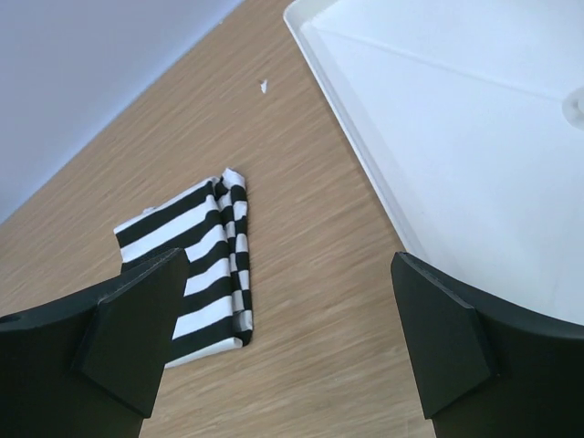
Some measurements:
**For this image, determine the depth of the spot at pixel <401, 192>. I need it in inches. Answer in JSON.**
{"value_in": 10.6}

**camera to the spot at pixel <331, 405> distance pls
I need it in inches. Answer in JSON.**
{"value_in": 10.3}

**Estimate depth: the spot at pixel <518, 63>. I need it in inches. Answer in JSON.**
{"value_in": 10.0}

**How far into the scene is the spot at pixel <399, 423>, counting from the camera? I need it in inches. Answer in JSON.**
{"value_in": 9.2}

**Tell me if the spot at pixel <388, 265> is nearer to the camera than 27 inches. Answer in JSON.**
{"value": true}

**Which sits further from the lens, the spot at pixel <154, 127> or the spot at pixel <505, 222>? Answer in JSON.**
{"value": "spot at pixel <154, 127>"}

**Distance, the spot at pixel <399, 423> to the spot at pixel <505, 222>? I need it in inches. Answer in JSON.**
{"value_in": 5.9}

